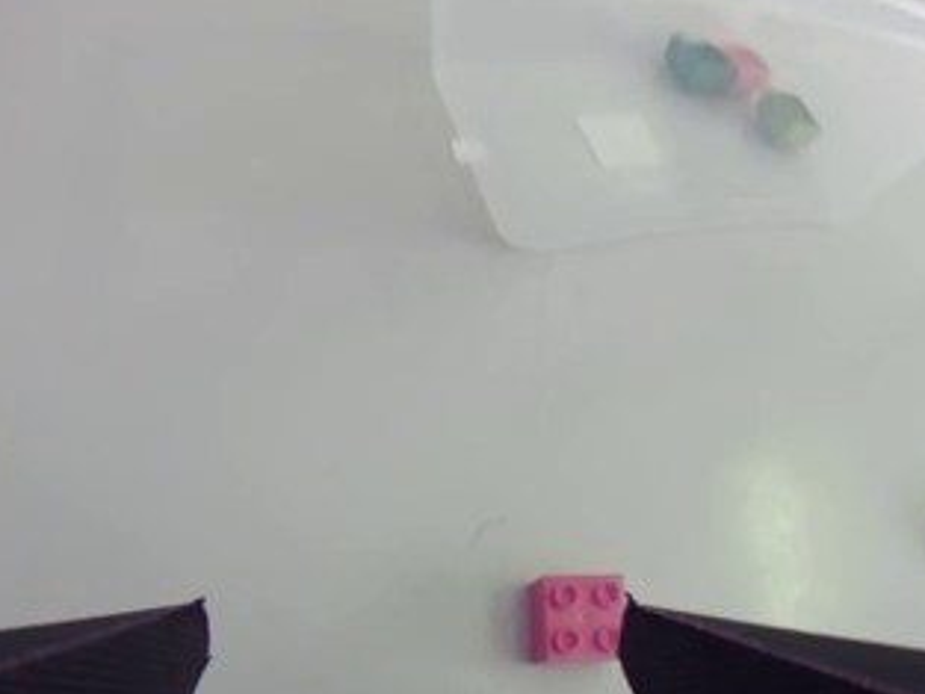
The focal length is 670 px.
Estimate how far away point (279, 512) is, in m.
0.251
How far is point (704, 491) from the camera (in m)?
0.267
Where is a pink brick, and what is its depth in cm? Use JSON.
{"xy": [574, 603], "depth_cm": 23.1}
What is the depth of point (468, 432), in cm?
26.7
